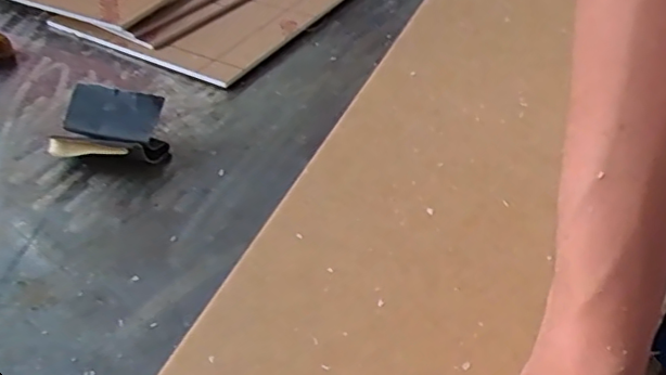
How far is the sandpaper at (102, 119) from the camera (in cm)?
41.4
